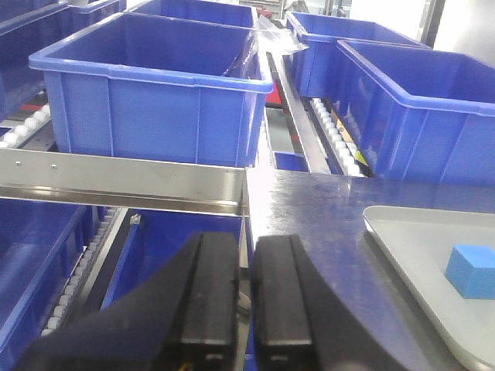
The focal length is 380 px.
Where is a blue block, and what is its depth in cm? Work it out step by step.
Pixel: (472, 270)
Endpoints: (470, 245), (470, 298)
Span in the image = 298 - 245 = 53 px
Real span ≈ 4.8 cm
Distance from the camera = focal length × real span / span in the image = 380 × 4.8 / 53 = 34.4 cm
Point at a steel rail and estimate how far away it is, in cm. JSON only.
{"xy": [124, 182], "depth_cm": 63.8}
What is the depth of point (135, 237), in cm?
109.6
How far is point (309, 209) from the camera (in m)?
0.500
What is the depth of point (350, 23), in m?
1.188
